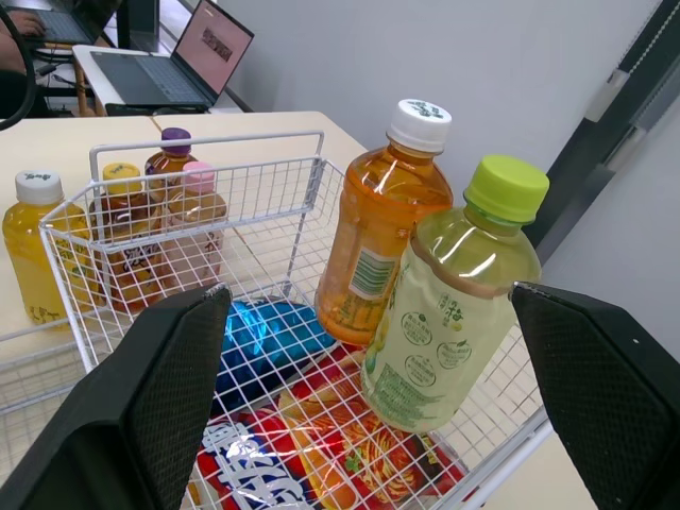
more distant of the blue snack bag / the pink-capped bottle near (194, 206) = pink-capped bottle
the white bottle cap near (421, 122) physical width (cm) = 3
the pink-capped bottle near (194, 206) to the white bottle cap near (421, 122) dist (cm) = 26
